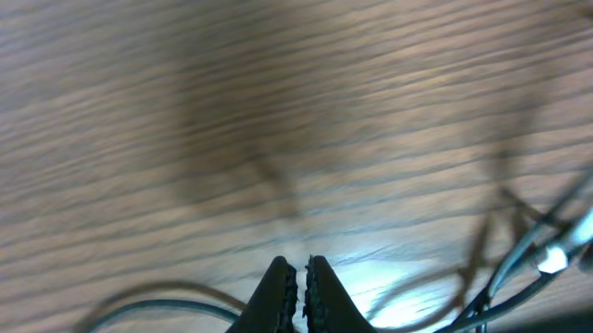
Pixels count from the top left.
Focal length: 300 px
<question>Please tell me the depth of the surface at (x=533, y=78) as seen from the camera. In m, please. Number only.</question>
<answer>0.151</answer>
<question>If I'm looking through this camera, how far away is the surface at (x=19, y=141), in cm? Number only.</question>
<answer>15.2</answer>
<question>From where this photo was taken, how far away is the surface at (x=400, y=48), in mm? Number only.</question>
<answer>150</answer>
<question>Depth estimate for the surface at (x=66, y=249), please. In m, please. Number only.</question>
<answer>0.154</answer>
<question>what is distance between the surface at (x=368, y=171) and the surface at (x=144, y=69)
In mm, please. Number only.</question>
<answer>124</answer>
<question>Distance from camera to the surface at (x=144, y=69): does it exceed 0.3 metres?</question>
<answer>no</answer>
